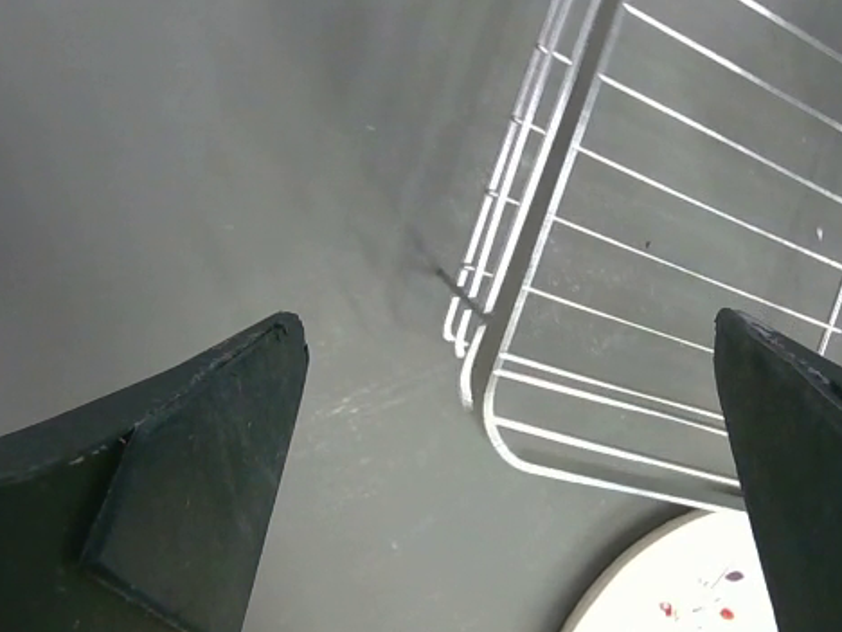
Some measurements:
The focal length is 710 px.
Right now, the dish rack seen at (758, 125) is 242 millimeters from the gripper tips.
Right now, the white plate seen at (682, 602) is 284 millimeters from the gripper tips.
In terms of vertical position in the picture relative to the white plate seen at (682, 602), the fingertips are further up.
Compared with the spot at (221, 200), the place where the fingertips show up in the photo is lower.
